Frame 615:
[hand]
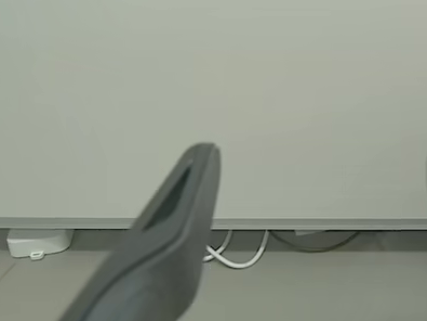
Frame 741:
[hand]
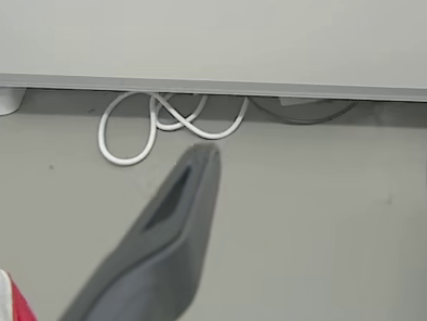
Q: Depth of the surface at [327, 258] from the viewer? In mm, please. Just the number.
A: 560
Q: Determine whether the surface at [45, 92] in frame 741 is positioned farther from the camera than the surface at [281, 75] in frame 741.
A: yes
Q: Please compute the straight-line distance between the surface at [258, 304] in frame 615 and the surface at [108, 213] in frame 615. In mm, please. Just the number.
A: 271
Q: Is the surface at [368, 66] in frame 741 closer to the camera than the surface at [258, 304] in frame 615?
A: yes
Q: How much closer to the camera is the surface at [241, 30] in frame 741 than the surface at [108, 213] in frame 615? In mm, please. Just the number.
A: 238
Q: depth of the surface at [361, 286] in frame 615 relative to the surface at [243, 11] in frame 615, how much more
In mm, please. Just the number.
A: 115
